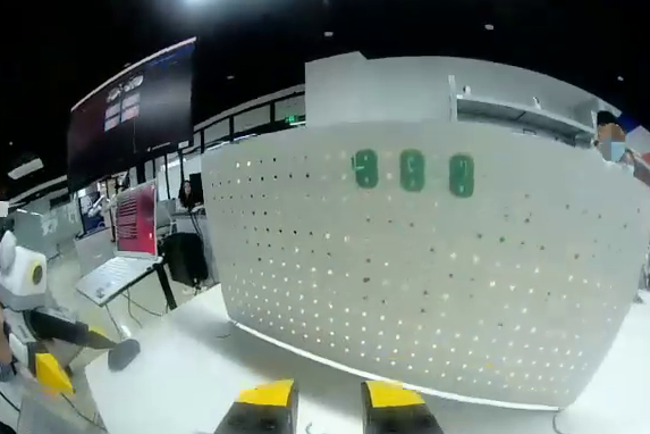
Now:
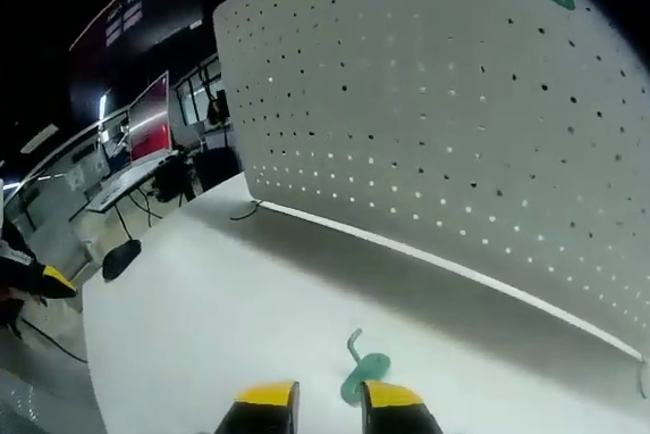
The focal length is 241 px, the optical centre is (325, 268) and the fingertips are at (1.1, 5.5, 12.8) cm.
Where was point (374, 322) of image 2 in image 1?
[322, 419]
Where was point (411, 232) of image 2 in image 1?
[353, 356]
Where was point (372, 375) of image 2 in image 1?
out of view
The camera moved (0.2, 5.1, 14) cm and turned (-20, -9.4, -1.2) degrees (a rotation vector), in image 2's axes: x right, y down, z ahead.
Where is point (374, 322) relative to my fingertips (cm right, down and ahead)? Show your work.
In image 1: (322, 419)
Lens distortion: too large to triangulate
Depth by eye ≈ 20.5 cm
Right of the camera ≈ 4.3 cm
Down from the camera ≈ 4.7 cm
Offset = (right, down, depth) - fingertips = (4.3, 4.7, 20.5) - (1.1, 5.5, 12.8) = (3.2, -0.8, 7.7) cm
Between the fingers? no
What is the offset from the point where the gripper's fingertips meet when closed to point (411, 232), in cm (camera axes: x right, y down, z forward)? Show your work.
In image 1: (353, 356)
Lens distortion: too large to triangulate
Depth by eye ≈ 24.7 cm
Right of the camera ≈ 9.2 cm
Down from the camera ≈ -4.0 cm
Offset = (right, down, depth) - fingertips = (9.2, -4.0, 24.7) - (1.1, 5.5, 12.8) = (8.1, -9.5, 11.9) cm
Between the fingers? no
